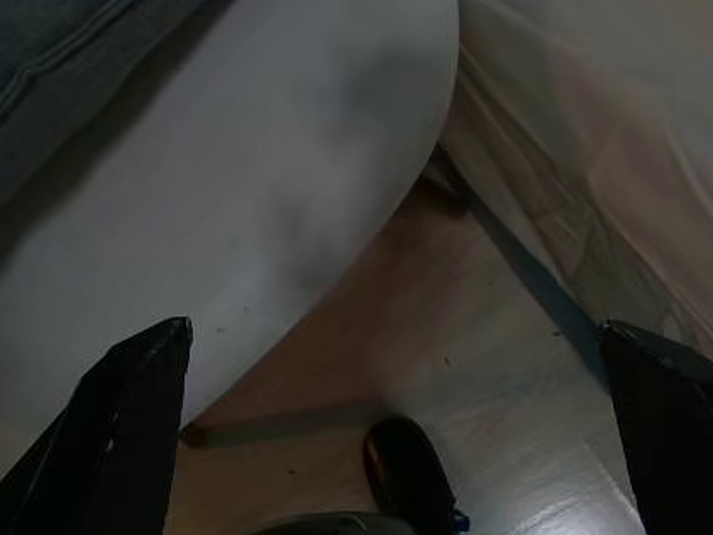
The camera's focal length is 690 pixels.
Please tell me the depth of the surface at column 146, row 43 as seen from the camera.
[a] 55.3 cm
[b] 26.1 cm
b

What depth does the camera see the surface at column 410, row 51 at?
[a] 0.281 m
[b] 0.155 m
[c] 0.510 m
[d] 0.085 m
a

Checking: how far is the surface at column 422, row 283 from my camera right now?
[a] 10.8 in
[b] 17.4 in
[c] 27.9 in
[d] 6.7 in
c

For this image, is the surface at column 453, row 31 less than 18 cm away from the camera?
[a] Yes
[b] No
b

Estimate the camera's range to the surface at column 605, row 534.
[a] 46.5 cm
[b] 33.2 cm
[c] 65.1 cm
c

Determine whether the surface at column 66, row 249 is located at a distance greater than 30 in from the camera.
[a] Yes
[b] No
b

